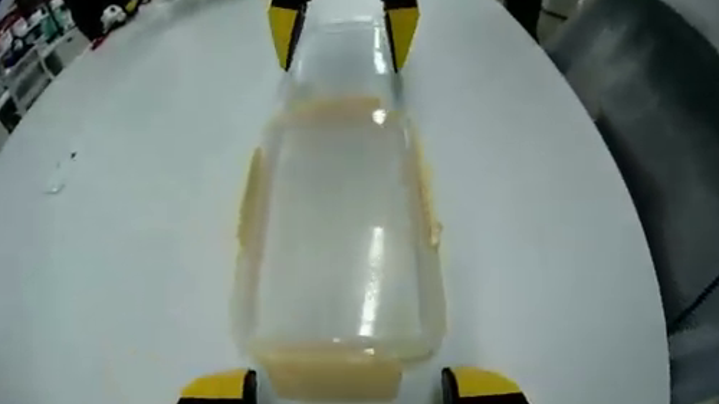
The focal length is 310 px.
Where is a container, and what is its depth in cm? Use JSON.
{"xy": [338, 306], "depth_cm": 15.6}
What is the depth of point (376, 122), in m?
0.22
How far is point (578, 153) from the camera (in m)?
0.20
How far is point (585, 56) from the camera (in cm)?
25.6
